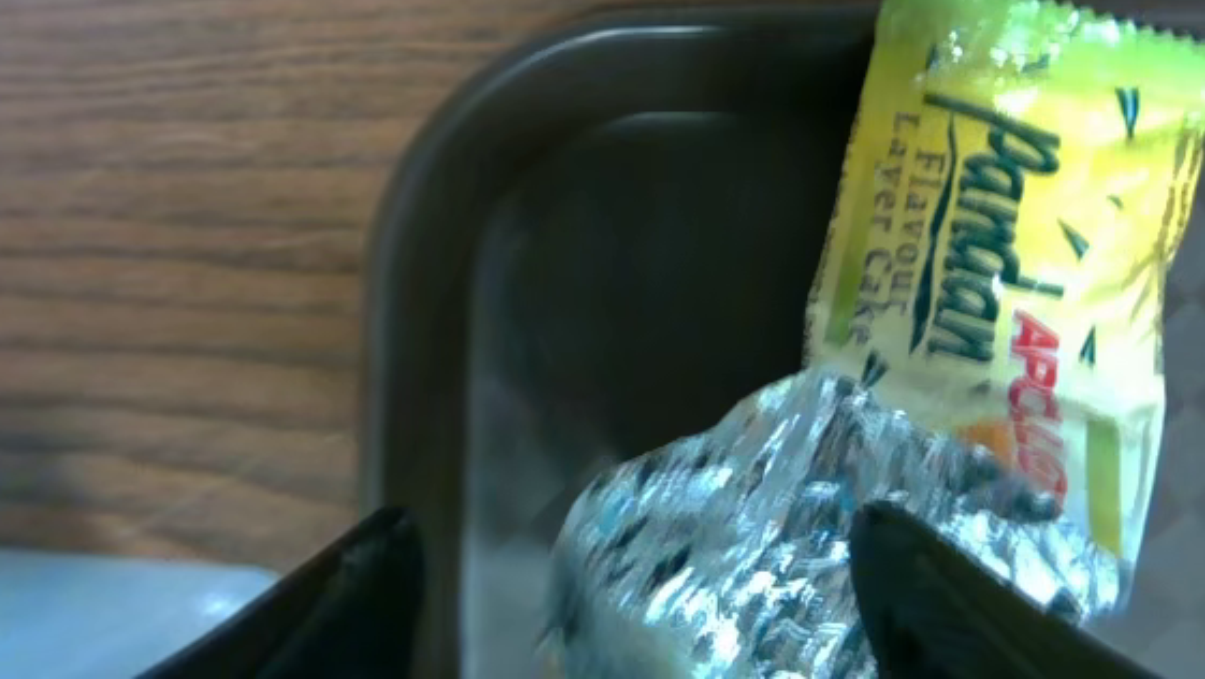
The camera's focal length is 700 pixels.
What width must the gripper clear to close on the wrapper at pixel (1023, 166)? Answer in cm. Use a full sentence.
The real width of the wrapper at pixel (1023, 166) is roughly 4.9 centimetres.
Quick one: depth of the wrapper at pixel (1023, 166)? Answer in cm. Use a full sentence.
The wrapper at pixel (1023, 166) lies at roughly 10.4 centimetres from the camera.
